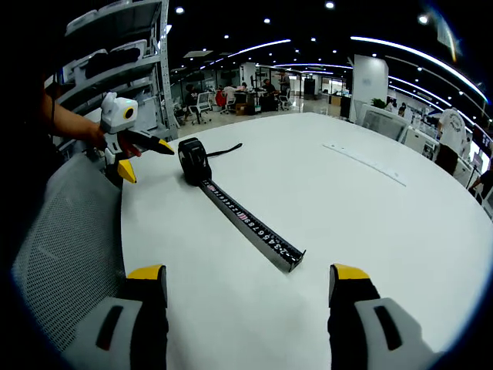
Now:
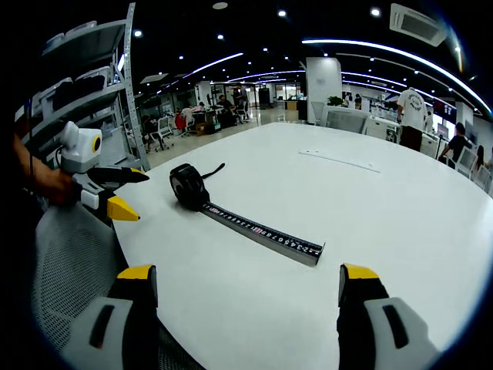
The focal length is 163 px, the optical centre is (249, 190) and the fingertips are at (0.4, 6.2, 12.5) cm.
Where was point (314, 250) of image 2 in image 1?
[292, 255]
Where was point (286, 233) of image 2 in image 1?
[270, 228]
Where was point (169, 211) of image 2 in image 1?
[172, 181]
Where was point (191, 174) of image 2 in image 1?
[195, 148]
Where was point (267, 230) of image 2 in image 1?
[252, 218]
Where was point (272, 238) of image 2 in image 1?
[253, 229]
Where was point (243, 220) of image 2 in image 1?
[233, 203]
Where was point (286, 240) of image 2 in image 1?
[266, 235]
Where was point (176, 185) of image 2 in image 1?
[181, 157]
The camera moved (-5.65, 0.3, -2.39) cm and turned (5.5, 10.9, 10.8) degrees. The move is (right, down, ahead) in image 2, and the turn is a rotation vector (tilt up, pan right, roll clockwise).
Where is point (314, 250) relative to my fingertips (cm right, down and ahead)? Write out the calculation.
Same point in image 1: (292, 255)
Lens distortion: too large to triangulate
Estimated depth ~ 19.5 cm
Right of the camera ~ 8.8 cm
Down from the camera ~ 8.0 cm
From the fingertips = (right, down, depth) - fingertips = (8.8, 8.0, 19.5) - (0.4, 6.2, 12.5) = (8.4, 1.8, 7.0) cm
Is that point where the fingertips would close? no
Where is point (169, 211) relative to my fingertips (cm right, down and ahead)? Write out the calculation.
Same point in image 1: (172, 181)
Lens distortion: small
Corrected for the turn = (172, 181) rotated by (-5.5, -10.9, -10.8) degrees = (131, 216)
Shift in x = 131 - 169 = -38 px
Pixels from centre = 131 - 249 = -118 px
Depth = (focal length * move right - pixels from centre * move ahead) / shift = (163 * (-5.65) - (-118) * (-2.39)) / (-38) = (-920.95 - 282.02) / (-38) = -1202.97 / (-38) = 31.7 cm
Right of the camera ~ -17.0 cm
Down from the camera ~ 4.4 cm
From the fingertips = (right, down, depth) - fingertips = (-17.0, 4.4, 31.7) - (0.4, 6.2, 12.5) = (-17.4, -1.8, 19.2) cm
Is that point where the fingertips would close? no
